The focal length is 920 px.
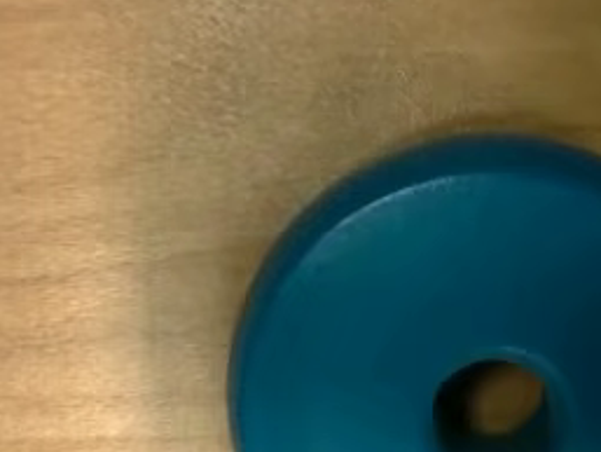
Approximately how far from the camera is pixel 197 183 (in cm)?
12.6

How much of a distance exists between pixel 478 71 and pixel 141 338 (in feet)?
0.190

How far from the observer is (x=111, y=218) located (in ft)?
0.423

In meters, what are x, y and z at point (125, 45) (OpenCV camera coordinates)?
(-0.021, -0.022, 0.125)

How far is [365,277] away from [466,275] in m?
0.011

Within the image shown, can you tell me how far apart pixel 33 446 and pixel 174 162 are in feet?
0.152

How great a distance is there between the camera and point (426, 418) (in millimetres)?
107

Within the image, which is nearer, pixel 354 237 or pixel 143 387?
pixel 354 237

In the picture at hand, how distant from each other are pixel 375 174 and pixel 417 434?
0.102 ft

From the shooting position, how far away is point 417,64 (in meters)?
0.119

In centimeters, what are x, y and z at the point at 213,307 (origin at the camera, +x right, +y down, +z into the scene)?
(-1.1, 1.1, 12.8)

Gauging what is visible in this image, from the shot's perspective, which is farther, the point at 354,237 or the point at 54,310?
the point at 54,310

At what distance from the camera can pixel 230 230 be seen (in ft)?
0.415

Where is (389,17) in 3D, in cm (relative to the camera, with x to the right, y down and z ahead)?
(1.1, -2.6, 11.8)

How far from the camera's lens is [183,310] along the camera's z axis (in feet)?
0.424

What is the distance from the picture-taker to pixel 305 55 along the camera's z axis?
0.121 meters

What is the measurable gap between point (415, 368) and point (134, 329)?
44mm

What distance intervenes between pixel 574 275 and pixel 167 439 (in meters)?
0.064

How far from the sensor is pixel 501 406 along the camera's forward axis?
121 millimetres

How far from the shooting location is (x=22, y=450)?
0.137 meters

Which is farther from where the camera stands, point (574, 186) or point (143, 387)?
point (143, 387)
